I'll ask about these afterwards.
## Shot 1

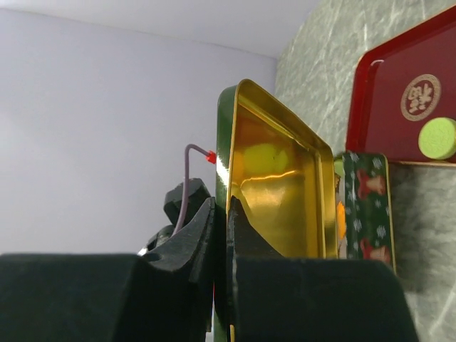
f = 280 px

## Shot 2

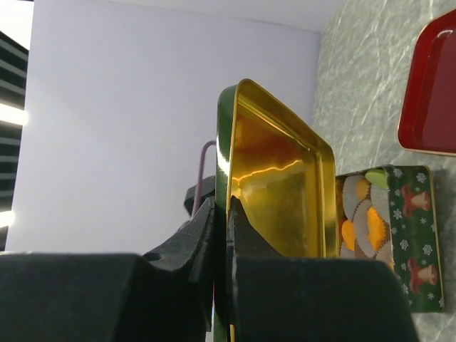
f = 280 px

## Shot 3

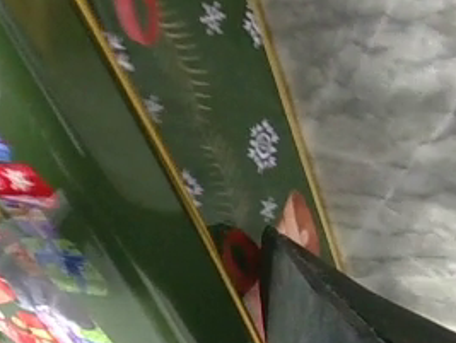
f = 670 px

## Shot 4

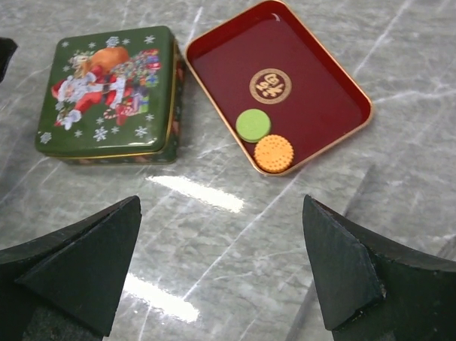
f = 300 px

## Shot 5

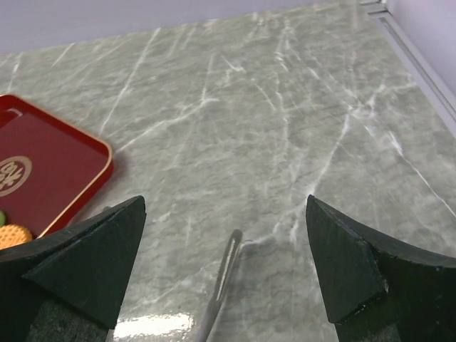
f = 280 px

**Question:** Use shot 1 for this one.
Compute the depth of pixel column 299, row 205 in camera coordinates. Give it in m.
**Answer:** 0.222

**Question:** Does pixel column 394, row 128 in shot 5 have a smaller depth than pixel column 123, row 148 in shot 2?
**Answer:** Yes

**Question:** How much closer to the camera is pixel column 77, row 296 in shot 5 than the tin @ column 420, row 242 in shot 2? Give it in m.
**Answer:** 0.228

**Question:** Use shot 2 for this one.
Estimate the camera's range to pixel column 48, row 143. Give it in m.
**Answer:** 0.825

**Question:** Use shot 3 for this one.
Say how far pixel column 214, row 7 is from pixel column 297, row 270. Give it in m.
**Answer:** 0.053

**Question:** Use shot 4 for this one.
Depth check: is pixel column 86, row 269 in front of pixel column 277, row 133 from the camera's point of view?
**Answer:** Yes

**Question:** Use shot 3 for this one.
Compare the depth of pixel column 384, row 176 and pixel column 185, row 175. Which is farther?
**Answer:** pixel column 384, row 176

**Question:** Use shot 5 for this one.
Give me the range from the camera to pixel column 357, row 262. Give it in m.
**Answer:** 0.085

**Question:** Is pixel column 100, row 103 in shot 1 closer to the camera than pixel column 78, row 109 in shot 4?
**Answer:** No

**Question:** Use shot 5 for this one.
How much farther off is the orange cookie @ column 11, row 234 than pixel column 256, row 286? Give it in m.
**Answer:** 0.036

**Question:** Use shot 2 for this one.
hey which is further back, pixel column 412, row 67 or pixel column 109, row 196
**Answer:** pixel column 109, row 196

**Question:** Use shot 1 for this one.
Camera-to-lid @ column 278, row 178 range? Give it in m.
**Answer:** 0.204

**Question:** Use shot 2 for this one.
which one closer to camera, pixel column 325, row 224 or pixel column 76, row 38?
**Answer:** pixel column 325, row 224

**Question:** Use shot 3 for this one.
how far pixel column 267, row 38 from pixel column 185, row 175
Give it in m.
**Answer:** 0.038

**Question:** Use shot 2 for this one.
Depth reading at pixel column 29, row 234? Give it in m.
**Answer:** 0.820

